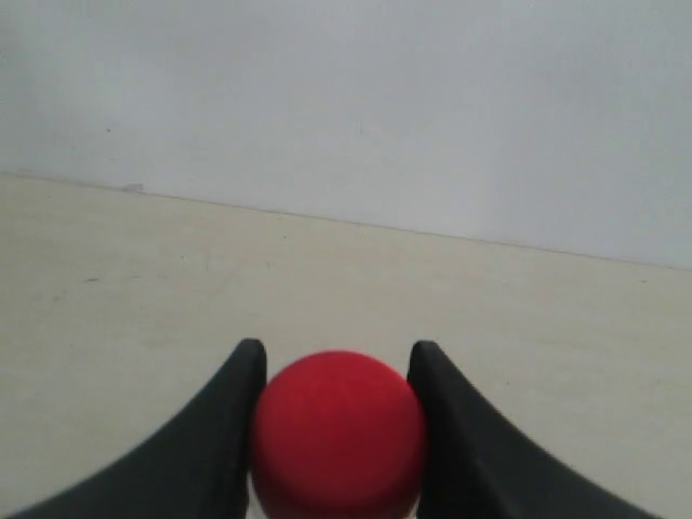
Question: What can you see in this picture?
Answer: Two dark gripper fingers have a smooth, round red object between them, in front of a plain beige surface with a pale grey-white area beyond it.

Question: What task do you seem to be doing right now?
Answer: Picking up or moving a round red object

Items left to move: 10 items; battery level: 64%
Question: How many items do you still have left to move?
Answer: 10 items

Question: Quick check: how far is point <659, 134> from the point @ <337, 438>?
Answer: about 16.0 inches

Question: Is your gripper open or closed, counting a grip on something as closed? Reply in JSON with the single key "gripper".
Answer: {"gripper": "closed"}

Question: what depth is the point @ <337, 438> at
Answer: about 3.5 inches

